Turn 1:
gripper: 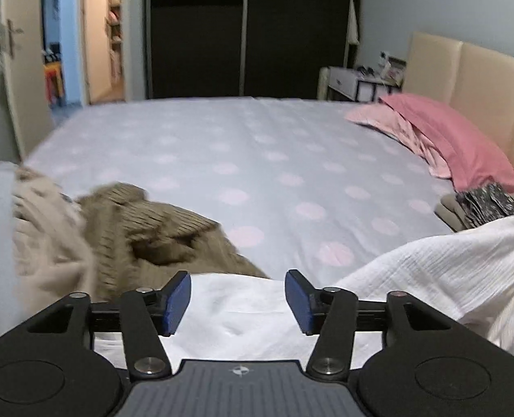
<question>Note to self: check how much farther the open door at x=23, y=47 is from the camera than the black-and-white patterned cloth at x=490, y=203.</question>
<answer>0.60 meters.</answer>
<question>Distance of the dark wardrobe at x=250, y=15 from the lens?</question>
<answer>1.89 meters.</answer>
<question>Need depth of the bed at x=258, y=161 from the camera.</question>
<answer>0.88 meters.</answer>
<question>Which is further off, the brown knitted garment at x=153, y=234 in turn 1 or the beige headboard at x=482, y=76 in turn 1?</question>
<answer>The beige headboard.</answer>
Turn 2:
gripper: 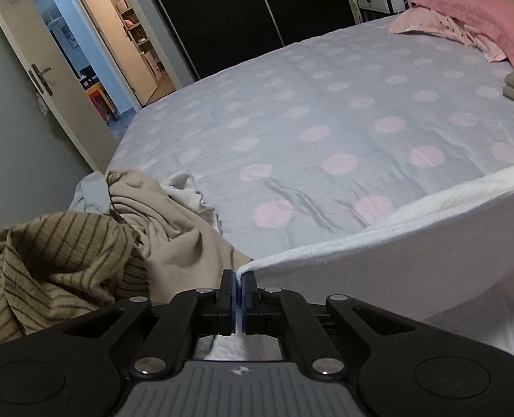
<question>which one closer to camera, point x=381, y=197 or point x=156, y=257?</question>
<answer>Point x=156, y=257.</answer>
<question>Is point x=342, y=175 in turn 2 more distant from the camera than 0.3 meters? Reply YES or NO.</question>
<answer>YES.</answer>
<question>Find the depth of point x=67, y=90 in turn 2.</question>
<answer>1.59 meters.</answer>
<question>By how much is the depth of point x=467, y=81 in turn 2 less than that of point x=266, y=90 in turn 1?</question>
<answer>1.58 meters.</answer>
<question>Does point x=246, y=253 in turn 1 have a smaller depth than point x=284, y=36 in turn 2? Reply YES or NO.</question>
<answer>YES.</answer>
